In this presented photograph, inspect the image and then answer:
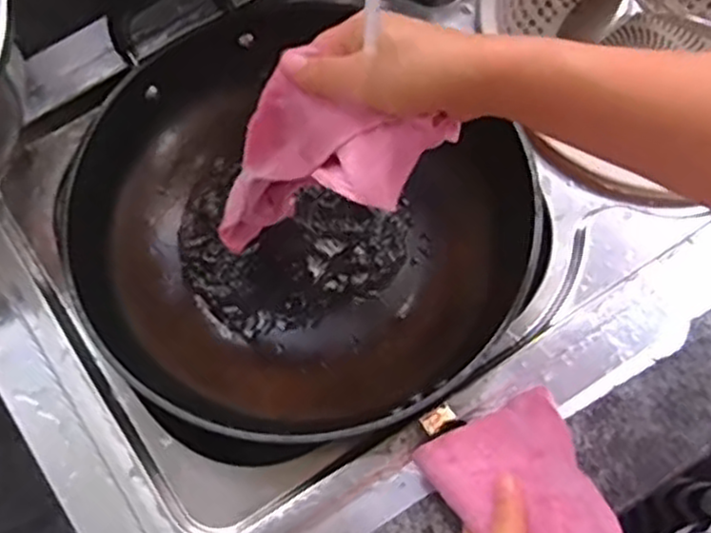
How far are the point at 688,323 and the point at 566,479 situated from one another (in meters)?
0.171

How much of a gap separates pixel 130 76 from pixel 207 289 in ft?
0.577

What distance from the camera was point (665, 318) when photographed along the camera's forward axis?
0.548 metres

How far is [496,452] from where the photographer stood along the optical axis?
0.465 metres

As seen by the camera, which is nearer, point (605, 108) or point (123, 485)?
point (605, 108)

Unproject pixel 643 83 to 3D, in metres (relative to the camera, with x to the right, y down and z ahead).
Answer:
(0.139, -0.087, 0.374)

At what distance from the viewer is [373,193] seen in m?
0.446

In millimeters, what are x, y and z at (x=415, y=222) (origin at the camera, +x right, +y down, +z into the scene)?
(50, -36, 639)

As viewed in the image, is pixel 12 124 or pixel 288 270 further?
pixel 288 270

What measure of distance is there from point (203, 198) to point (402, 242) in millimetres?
171

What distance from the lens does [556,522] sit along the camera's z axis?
0.428 metres

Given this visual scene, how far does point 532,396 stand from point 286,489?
186mm

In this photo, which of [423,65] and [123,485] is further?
[123,485]

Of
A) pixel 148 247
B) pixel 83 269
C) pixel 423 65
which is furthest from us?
pixel 148 247

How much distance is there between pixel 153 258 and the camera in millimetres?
605

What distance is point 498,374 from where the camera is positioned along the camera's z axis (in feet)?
1.734

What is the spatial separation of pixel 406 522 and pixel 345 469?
2.17 inches

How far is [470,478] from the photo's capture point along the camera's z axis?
0.458 metres

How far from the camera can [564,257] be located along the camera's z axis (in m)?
0.574

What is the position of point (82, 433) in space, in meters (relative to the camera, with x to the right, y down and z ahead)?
(-0.191, 0.117, 0.515)

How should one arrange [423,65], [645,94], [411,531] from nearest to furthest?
1. [645,94]
2. [423,65]
3. [411,531]

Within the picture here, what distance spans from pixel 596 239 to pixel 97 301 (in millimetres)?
370

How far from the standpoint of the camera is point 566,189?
0.596 m
